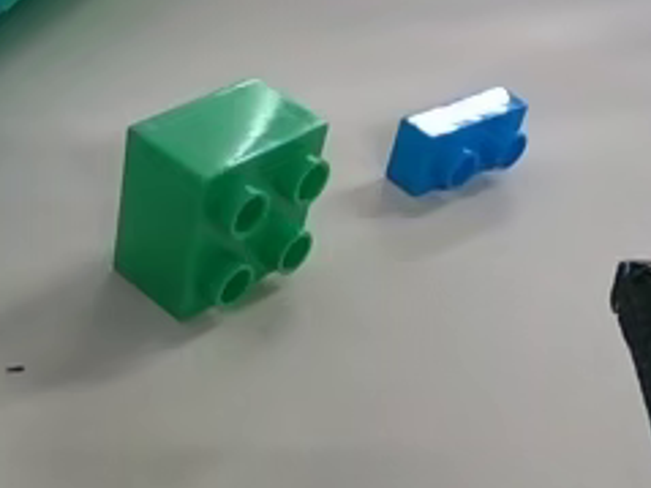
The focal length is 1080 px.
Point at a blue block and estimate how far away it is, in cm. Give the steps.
Location: (467, 137)
Opposite edges: (387, 168), (521, 121)
Size in the image = √((521 - 387)² + (168 - 121)²) = 142 px
Real size ≈ 3.2 cm
Depth = focal length · real size / size in the image = 1080 · 3.2 / 142 = 24.3 cm
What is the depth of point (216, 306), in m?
0.192
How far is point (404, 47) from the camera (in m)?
0.277
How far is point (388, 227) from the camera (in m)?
0.217
